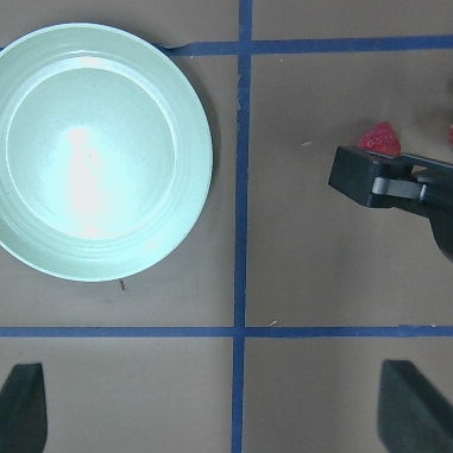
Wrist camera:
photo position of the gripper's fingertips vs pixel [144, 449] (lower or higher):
higher
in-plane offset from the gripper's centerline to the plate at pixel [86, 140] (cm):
left: 8.6 and up: 5.5
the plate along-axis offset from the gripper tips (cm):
29.7
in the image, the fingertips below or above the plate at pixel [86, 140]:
below
